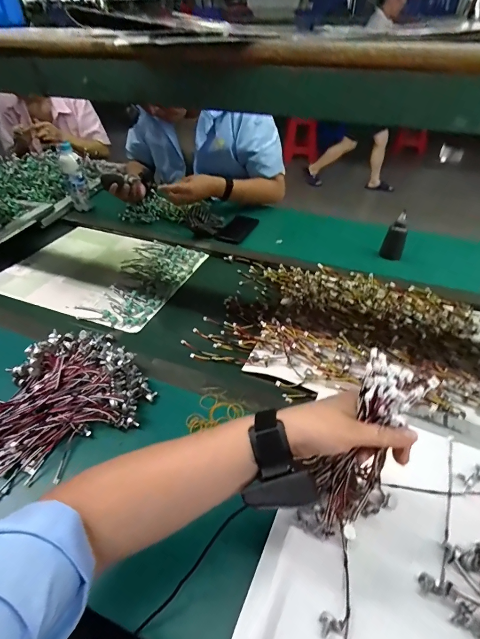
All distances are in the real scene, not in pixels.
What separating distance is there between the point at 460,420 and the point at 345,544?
261 millimetres

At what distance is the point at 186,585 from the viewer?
1.331 feet

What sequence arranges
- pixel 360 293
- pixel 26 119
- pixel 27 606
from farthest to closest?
pixel 26 119, pixel 360 293, pixel 27 606

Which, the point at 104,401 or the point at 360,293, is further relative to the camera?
the point at 360,293

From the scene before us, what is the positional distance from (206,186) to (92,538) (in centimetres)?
91.2

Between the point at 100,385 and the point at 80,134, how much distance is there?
4.657 ft

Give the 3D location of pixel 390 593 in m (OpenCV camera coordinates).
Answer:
(0.170, 0.311, 0.391)

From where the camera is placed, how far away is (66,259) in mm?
876

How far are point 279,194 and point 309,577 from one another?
3.437 ft

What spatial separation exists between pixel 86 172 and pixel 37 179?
21.2cm

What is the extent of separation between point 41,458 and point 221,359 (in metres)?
0.324

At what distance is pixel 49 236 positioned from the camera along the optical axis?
1.005m

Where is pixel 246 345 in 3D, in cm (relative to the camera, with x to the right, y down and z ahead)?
(1.3, 5.0, 67.2)

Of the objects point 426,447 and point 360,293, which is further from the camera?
point 360,293

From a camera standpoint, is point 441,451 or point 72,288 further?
point 72,288

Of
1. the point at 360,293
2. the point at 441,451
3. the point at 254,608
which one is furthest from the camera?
the point at 360,293

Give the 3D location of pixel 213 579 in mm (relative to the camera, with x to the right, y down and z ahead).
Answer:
(-31, 306, 407)

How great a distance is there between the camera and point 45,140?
1384 mm

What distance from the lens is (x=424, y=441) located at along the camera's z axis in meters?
0.514

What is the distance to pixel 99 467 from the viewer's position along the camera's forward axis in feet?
1.114

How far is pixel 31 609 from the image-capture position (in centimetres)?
23.3

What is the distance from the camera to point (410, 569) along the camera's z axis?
405 mm

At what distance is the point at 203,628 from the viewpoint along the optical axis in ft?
1.230
